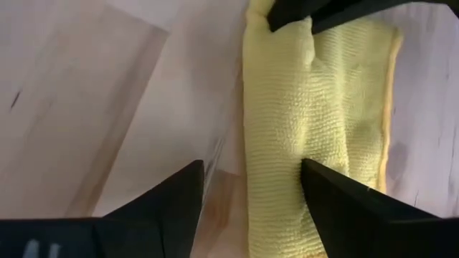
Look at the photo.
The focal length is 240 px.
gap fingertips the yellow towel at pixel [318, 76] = 5.6 cm
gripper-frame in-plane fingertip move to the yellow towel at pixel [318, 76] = right 3.2 cm, up 4.0 cm
